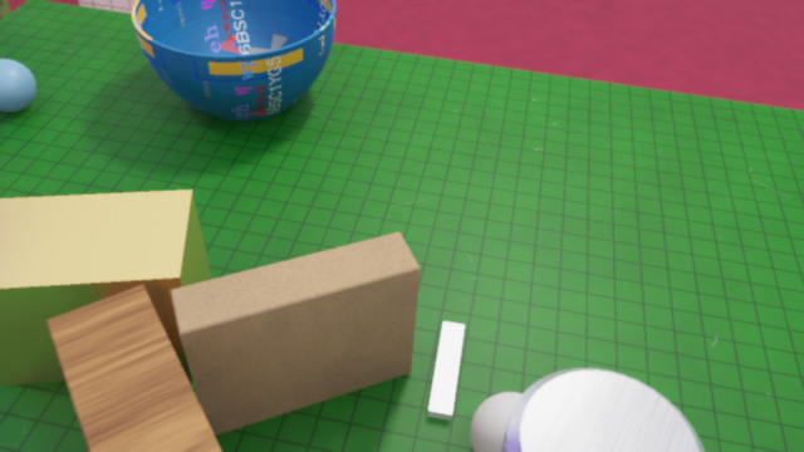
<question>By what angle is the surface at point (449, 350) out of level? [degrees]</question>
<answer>0°</answer>
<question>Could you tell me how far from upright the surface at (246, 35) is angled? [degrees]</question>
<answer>36°</answer>
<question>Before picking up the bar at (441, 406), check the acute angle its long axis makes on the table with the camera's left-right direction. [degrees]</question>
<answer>80°</answer>
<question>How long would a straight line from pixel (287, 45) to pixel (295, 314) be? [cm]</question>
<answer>34.8 centimetres</answer>
